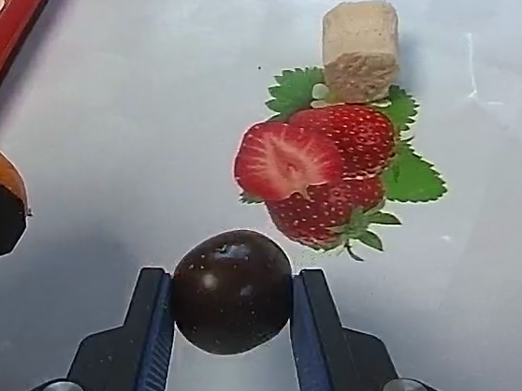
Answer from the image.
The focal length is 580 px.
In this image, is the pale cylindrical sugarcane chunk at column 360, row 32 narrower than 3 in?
Yes.

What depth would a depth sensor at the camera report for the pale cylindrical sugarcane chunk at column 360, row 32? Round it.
8 in.

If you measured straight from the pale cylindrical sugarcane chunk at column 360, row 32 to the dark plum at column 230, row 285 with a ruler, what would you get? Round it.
5 in.

